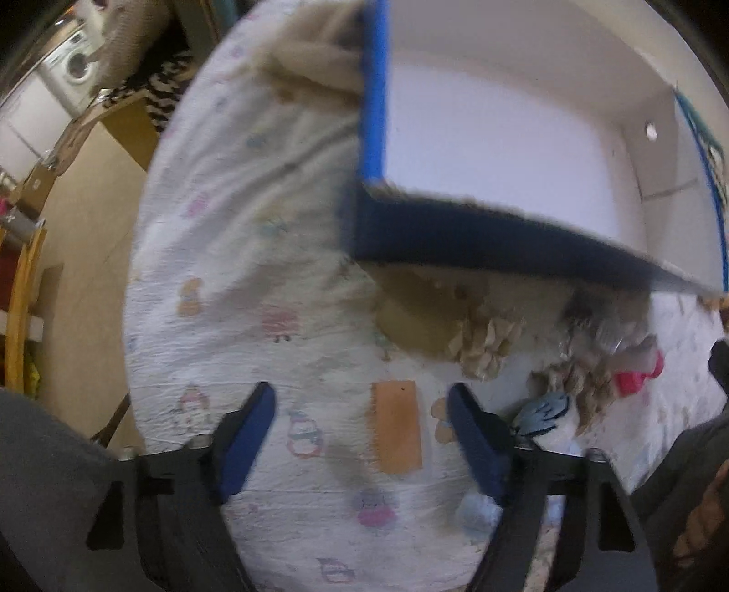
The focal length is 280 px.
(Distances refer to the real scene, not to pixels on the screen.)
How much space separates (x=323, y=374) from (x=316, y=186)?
12.1cm

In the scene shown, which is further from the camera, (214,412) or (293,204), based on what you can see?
(293,204)

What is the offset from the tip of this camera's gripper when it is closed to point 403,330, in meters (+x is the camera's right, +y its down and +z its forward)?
(0.024, -0.023, 0.026)

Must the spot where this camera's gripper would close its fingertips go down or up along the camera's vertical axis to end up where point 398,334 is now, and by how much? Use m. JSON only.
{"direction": "up", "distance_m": 0.021}

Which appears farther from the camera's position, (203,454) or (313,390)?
(313,390)

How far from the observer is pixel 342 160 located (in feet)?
0.590

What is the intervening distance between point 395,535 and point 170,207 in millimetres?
271

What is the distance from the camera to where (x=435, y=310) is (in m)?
0.151

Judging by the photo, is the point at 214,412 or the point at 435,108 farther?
the point at 435,108

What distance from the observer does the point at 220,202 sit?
0.167 m

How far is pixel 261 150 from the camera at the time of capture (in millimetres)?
183

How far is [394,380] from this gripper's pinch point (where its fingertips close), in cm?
2.9

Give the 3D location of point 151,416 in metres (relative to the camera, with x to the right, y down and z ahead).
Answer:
(-0.135, 0.069, 0.133)

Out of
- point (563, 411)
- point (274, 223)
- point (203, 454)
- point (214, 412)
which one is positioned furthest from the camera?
point (274, 223)

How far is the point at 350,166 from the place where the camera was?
0.178 m

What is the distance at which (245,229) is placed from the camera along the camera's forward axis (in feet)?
0.540

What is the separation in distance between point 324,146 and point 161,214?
136 millimetres

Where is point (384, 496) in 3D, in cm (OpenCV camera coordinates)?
(1.3, 10.3, 13.1)

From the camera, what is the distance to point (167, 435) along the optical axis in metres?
0.131

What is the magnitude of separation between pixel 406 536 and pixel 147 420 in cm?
17.7

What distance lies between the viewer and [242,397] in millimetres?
145

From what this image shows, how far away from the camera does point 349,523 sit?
0.124 m

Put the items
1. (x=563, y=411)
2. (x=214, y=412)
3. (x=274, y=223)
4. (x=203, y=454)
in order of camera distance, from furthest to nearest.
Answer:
(x=274, y=223) → (x=214, y=412) → (x=563, y=411) → (x=203, y=454)

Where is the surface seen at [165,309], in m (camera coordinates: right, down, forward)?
(-0.125, 0.000, 0.148)

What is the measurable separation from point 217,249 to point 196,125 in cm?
13.4

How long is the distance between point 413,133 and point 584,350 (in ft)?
0.672

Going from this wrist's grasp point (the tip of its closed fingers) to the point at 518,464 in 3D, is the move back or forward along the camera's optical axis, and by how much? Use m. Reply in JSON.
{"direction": "back", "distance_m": 0.065}
